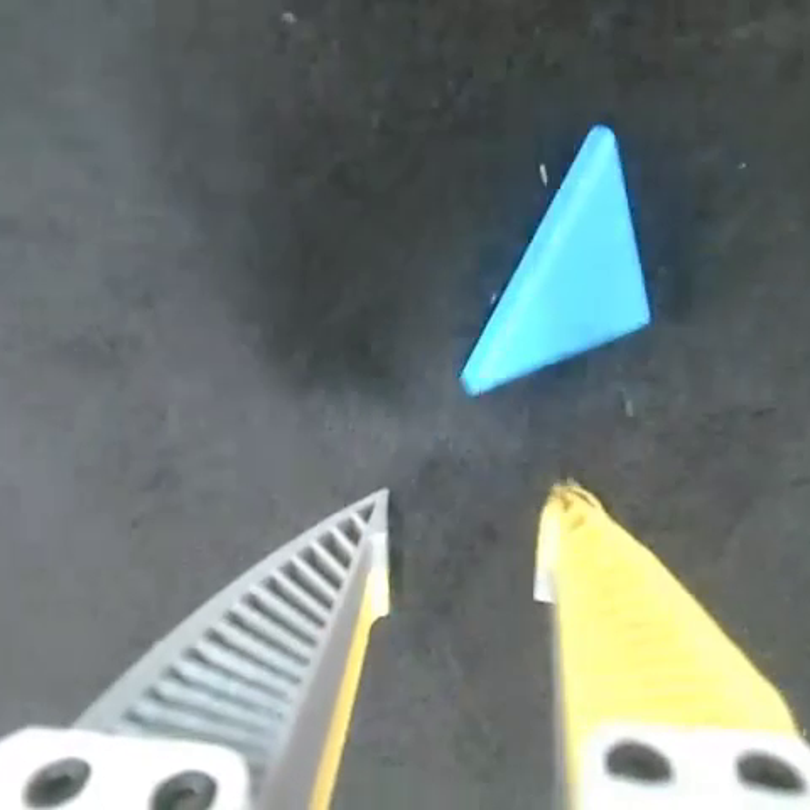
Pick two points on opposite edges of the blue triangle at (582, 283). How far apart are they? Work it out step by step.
Actual size ≈ 2.7 cm
Endpoints: (524, 252), (650, 320)
Size in pixels = √((650 − 524)² + (320 − 252)²) = 143 px
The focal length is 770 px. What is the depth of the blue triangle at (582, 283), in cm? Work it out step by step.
Depth = focal length × actual size / size in pixels = 770 × 2.7 / 143 = 14.5 cm
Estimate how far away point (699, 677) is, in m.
0.087
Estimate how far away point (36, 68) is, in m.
0.106
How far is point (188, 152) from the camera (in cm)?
11.5
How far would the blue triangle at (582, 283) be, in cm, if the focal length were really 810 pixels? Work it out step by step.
Depth = focal length × actual size / size in pixels = 810 × 2.7 / 143 = 15.3 cm
